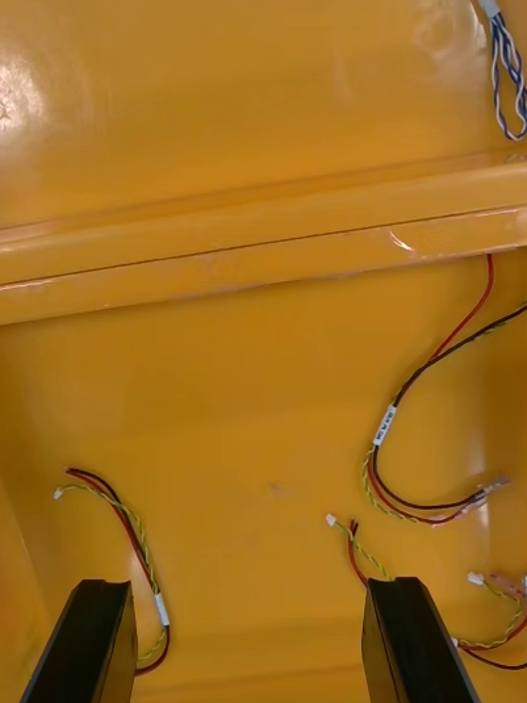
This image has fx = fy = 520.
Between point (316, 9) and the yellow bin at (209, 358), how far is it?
About 16.9cm.
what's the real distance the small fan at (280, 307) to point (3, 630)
No small fan visible.
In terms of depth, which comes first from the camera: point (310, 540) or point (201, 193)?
Point (201, 193).
